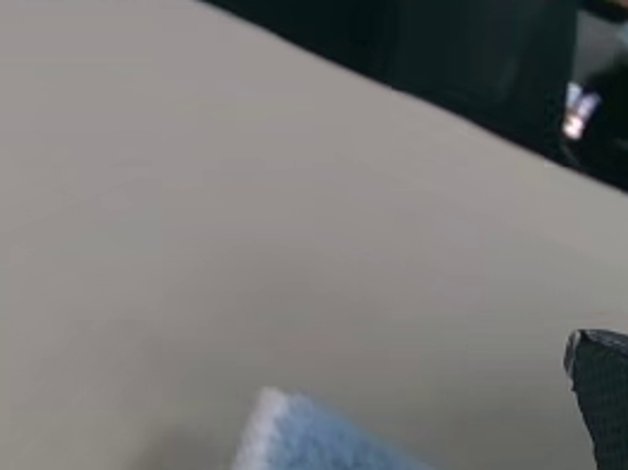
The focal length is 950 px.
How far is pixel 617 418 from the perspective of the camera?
0.320ft

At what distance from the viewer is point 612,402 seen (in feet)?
0.32

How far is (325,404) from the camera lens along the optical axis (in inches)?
11.15

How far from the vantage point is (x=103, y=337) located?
0.896 feet
